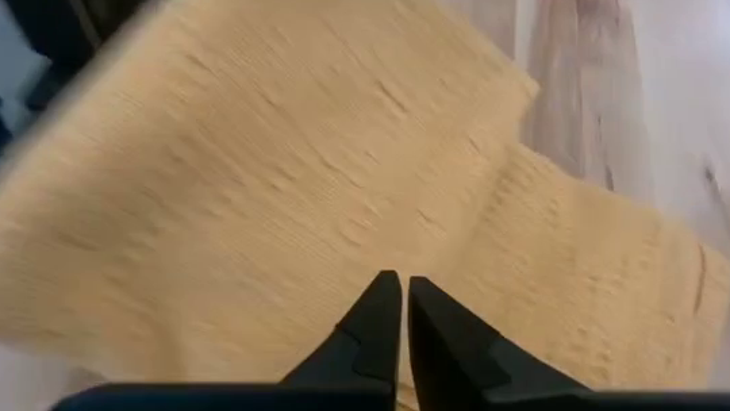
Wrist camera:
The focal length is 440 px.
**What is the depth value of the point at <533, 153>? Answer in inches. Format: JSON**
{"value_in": 8.5}

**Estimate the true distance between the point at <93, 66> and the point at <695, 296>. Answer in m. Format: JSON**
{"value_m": 0.287}

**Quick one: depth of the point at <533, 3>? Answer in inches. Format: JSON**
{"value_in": 11.0}

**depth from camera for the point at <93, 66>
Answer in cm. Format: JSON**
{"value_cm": 16.9}

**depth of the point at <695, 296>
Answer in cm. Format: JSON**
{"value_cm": 21.0}

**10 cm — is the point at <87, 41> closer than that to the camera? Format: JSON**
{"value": false}

